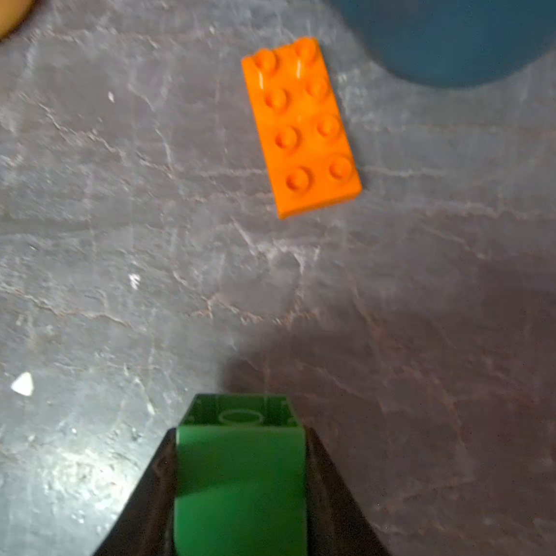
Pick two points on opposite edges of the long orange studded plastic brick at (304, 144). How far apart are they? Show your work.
Actual size: about 6.4 cm
Opposite edges: (278, 48), (321, 206)
Apparent size = sqrt((321 - 278)^2 + (206 - 48)^2) = 164 px
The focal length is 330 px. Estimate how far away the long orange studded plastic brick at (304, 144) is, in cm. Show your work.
Distance from the camera = focal length * actual size / apparent size = 330 * 6.4 / 164 = 12.9 cm
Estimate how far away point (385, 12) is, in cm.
11.2
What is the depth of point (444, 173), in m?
0.129
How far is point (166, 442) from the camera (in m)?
0.086
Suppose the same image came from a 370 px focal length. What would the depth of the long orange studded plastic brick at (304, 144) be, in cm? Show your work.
Distance from the camera = focal length * actual size / apparent size = 370 * 6.4 / 164 = 14.4 cm
